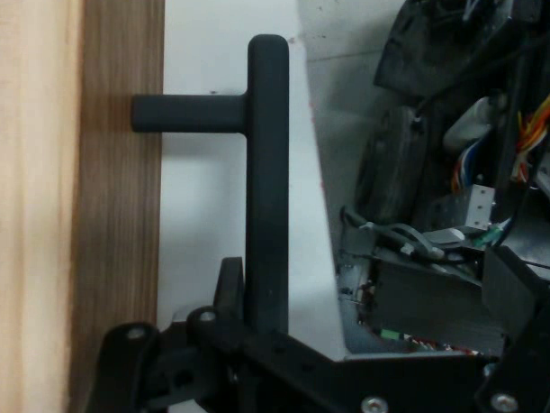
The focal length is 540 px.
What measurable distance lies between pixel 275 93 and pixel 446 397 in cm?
10.8

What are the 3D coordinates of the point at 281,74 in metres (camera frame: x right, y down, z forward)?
(0.002, -0.043, 0.178)

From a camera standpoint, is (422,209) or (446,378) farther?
(422,209)

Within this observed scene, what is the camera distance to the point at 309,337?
0.787 ft

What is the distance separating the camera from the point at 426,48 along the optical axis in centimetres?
68.1

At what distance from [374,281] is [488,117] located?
23.8 centimetres

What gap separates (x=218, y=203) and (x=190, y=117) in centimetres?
8.5

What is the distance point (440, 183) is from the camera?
65.2 centimetres

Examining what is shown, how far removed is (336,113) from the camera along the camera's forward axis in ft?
2.640

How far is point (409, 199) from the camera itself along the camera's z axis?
2.147 ft

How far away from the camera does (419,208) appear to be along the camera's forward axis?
0.651 metres

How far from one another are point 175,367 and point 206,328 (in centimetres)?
1.1

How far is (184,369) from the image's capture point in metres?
0.127

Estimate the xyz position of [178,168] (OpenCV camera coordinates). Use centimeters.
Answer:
(-4.4, -1.7, 24.8)

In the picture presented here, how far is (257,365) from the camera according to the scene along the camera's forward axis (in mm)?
112

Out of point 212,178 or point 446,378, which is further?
point 212,178

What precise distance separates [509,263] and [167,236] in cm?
14.4

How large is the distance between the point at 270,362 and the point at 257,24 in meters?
0.189

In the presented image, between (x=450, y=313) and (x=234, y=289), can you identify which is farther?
(x=450, y=313)

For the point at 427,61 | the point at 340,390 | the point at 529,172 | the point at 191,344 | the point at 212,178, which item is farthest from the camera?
the point at 427,61

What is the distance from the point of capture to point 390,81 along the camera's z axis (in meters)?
0.692

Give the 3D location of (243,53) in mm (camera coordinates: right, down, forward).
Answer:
(-15, -72, 257)

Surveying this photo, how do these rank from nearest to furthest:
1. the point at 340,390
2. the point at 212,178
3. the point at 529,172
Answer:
the point at 340,390 < the point at 212,178 < the point at 529,172
